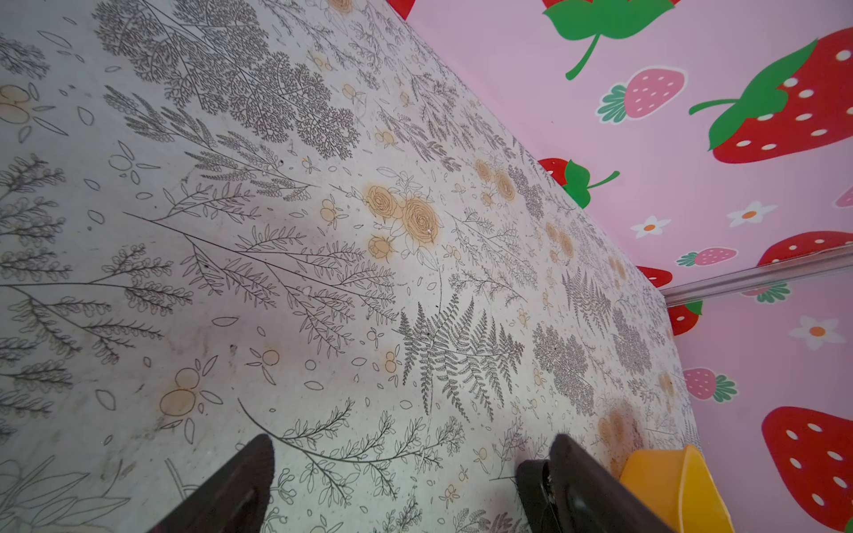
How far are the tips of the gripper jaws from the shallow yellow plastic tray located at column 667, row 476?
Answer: 14.9 in
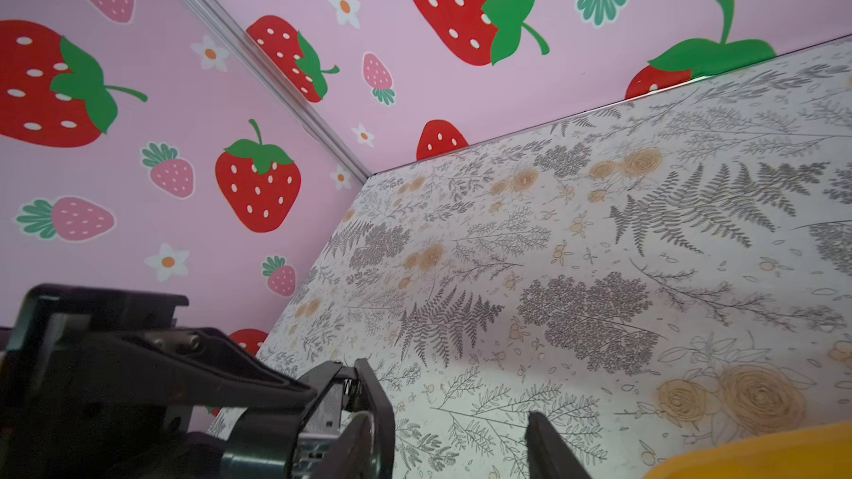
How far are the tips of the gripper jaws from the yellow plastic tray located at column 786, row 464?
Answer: 6.8 in
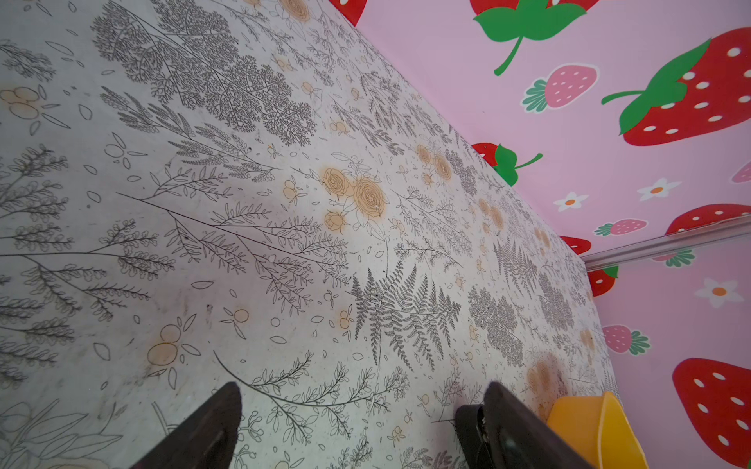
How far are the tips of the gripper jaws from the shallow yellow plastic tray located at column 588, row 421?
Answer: 14.9 in
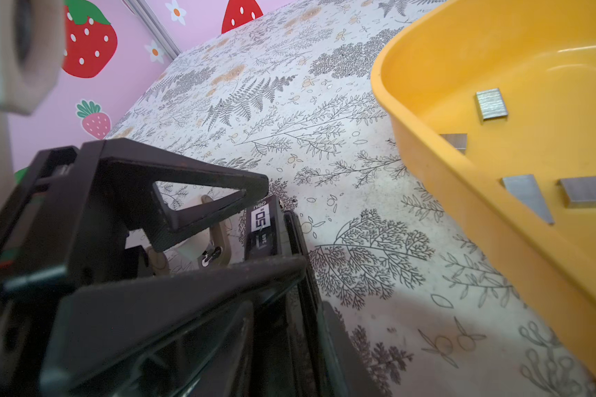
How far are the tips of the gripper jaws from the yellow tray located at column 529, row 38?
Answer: 8.7 in
